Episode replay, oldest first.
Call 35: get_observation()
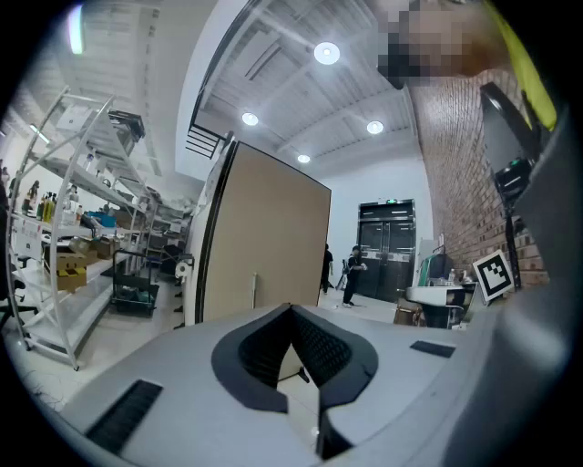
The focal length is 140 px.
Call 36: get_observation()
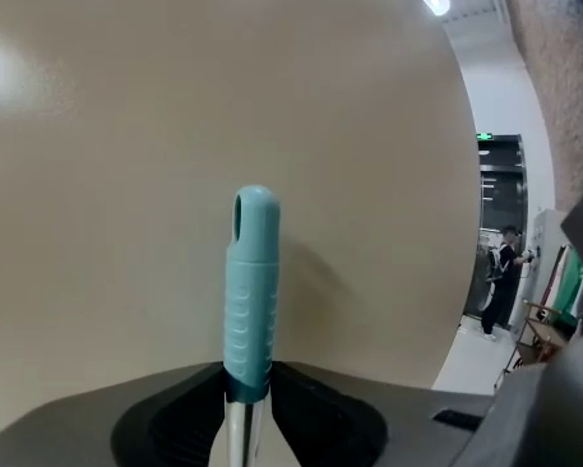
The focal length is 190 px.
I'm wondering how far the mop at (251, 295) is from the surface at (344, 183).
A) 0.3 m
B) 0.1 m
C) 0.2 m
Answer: B)
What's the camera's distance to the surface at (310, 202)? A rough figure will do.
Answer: 0.1 m
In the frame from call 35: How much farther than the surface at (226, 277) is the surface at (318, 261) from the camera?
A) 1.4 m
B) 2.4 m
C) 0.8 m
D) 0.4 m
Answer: D)
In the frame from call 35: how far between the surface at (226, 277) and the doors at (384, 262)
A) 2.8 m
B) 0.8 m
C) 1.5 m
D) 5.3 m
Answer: D)
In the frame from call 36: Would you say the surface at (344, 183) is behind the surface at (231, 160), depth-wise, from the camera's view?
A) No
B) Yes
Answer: B)
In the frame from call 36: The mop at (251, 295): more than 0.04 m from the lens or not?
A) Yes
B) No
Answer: A)
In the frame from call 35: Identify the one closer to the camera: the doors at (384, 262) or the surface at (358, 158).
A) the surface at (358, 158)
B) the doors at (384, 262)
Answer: B)
